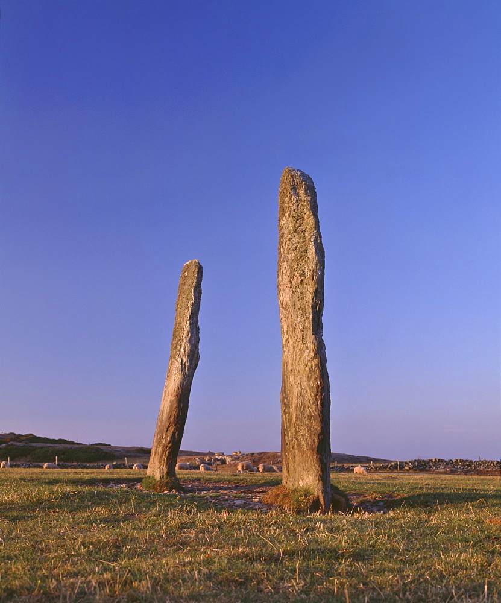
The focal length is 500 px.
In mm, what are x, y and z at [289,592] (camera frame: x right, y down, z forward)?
(330, 2449, 4172)

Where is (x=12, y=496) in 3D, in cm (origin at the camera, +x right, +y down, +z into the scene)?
(-457, 375, 952)

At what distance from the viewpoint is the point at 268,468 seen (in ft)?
79.3

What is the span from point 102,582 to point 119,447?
4024cm

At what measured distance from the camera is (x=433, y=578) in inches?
182

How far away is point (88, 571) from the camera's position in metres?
4.75

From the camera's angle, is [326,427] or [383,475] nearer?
[326,427]

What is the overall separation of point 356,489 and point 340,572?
9.60 m

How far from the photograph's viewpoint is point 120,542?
5.93 m

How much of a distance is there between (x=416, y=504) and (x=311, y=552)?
247 inches

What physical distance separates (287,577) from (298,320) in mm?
6345

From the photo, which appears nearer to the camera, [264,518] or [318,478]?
[264,518]

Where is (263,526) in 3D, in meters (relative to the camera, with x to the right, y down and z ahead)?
(0.18, 3.13, 6.89)

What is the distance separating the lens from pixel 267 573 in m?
4.61

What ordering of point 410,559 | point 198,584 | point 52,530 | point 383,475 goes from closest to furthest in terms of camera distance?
point 198,584 → point 410,559 → point 52,530 → point 383,475

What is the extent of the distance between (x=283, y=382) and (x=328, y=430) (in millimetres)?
1398

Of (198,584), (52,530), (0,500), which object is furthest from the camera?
(0,500)

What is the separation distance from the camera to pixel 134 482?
1606 cm

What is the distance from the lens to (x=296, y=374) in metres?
10.2

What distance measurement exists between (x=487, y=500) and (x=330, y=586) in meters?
8.39

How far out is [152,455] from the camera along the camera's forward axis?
1446cm

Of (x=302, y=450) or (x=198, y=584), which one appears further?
(x=302, y=450)

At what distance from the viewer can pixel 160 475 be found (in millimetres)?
13977
